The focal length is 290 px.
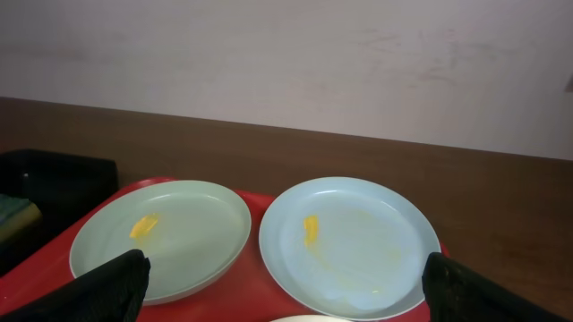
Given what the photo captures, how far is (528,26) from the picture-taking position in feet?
1.52

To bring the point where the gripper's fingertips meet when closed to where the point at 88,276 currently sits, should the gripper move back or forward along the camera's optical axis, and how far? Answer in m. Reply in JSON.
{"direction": "back", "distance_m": 0.023}

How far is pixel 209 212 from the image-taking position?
37.5 centimetres

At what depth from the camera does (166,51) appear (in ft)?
2.07

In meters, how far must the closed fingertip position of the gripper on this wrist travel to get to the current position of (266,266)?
0.21

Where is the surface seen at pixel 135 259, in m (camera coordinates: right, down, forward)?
(-0.045, 0.031, 0.088)

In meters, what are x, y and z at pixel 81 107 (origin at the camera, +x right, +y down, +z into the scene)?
(-0.510, -0.132, 0.727)

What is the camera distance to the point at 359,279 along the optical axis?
0.950 feet

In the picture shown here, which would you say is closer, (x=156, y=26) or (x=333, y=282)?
(x=333, y=282)

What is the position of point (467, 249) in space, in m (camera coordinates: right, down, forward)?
(0.217, 0.106, 0.339)

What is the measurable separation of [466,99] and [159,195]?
1.812 feet

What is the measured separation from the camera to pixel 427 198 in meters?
0.43

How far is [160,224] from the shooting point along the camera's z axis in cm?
35.5

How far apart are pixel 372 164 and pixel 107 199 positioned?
1.357ft

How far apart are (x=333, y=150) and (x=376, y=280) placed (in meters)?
0.30

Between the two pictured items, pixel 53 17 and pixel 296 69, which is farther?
pixel 53 17

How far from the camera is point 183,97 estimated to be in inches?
26.56

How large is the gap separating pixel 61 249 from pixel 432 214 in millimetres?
451

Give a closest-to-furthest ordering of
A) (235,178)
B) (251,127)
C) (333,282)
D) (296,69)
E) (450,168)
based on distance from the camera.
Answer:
(333,282) → (235,178) → (450,168) → (296,69) → (251,127)

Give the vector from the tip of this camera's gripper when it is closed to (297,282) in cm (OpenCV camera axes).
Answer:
(1.4, 8.6, 19.1)

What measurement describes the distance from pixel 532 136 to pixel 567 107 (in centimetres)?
6.6

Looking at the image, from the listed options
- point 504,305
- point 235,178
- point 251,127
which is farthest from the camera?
point 251,127

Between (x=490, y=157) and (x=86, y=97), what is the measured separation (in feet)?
3.04

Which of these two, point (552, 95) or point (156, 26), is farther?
point (156, 26)

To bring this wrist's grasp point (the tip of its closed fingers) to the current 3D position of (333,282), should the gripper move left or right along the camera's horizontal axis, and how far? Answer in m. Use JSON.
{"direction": "right", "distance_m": 0.049}

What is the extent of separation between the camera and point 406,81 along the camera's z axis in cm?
54.8

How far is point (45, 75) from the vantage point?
0.73 meters
